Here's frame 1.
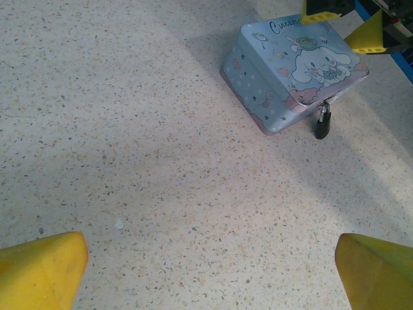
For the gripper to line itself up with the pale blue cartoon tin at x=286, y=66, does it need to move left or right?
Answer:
Right
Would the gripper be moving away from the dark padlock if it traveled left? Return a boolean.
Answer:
True
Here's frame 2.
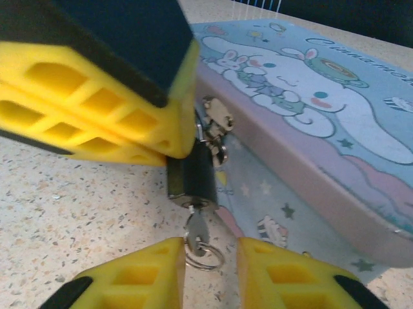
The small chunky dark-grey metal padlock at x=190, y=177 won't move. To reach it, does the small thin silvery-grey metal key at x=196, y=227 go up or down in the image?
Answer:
Up
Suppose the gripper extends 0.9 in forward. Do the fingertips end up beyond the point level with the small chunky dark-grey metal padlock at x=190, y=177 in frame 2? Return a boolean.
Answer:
True
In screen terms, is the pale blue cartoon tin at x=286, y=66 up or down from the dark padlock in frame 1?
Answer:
Up
